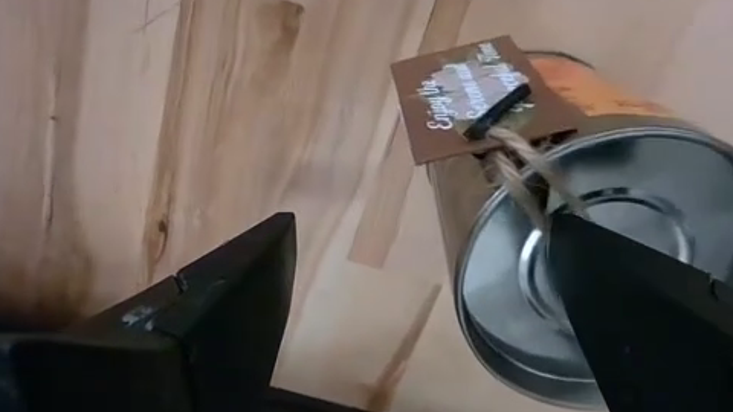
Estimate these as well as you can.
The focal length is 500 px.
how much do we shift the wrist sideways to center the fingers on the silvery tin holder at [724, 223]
Right 2.7 in.
